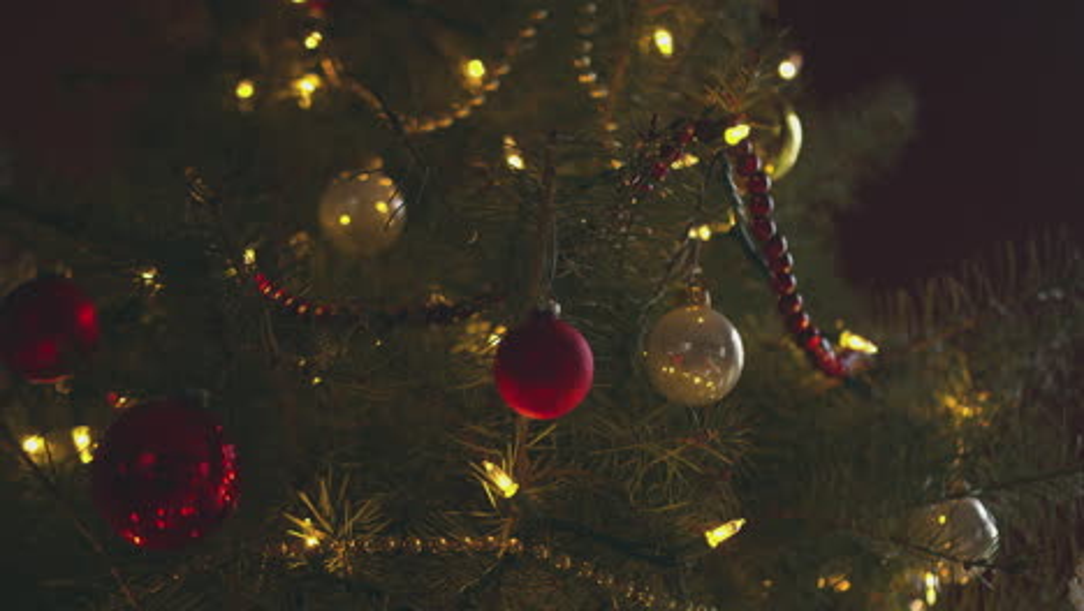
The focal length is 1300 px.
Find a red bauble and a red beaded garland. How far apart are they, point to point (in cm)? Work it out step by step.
Red bauble: at (165, 475), depth ≈ 69.4 cm
Red beaded garland: at (784, 264), depth ≈ 87.9 cm
Difference across the image ≈ 38.3 cm
Depth difference = 87.9 − 69.4 = 18.5 cm
Straight-line distance = √(difference across the image² + depth difference²) = √(38.3² + 18.5²) = 42.5 cm
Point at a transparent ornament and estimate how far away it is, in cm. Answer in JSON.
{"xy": [693, 355], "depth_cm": 76.5}
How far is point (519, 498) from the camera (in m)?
0.725
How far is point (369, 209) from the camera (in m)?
0.916
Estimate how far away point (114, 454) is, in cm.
69.5
